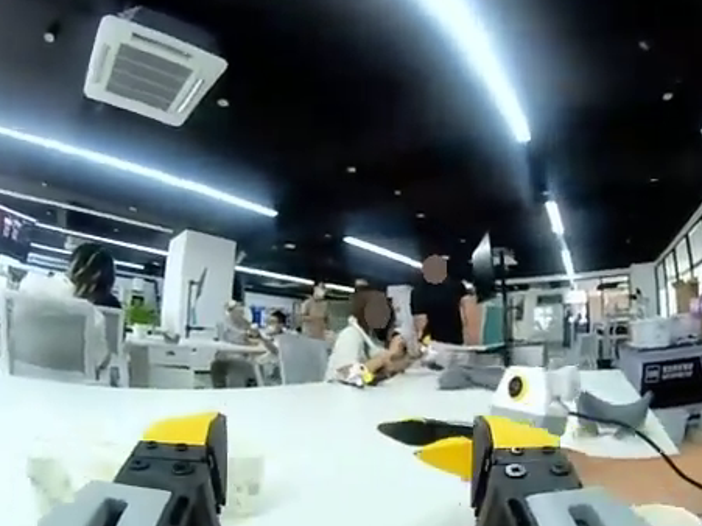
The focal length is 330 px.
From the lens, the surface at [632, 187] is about 2.89 m away.
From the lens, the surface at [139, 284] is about 5.83 m away.
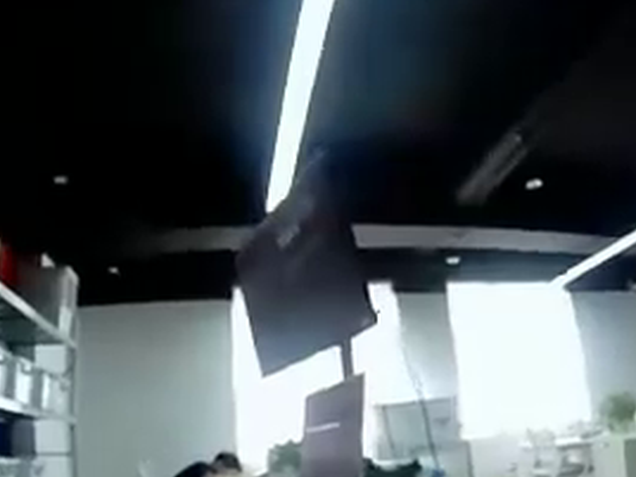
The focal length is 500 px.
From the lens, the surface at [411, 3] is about 2.29 m away.
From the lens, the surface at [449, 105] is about 3.04 m away.
